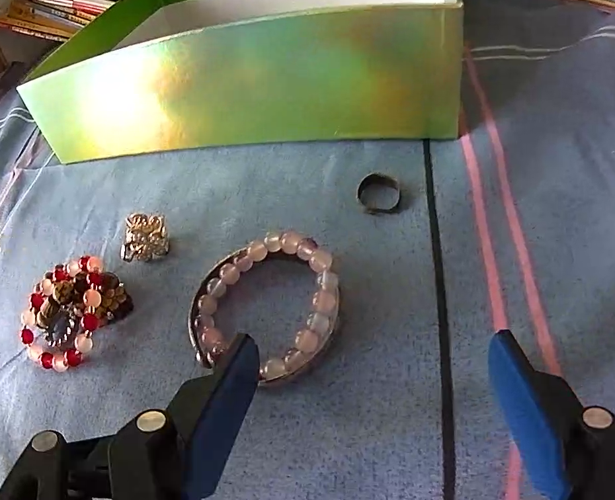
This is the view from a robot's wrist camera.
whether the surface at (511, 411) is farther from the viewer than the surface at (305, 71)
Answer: No.
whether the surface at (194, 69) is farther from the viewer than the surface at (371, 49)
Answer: Yes.
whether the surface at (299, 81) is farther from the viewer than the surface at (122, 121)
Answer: No.
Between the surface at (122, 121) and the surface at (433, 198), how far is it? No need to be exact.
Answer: ~7 inches.
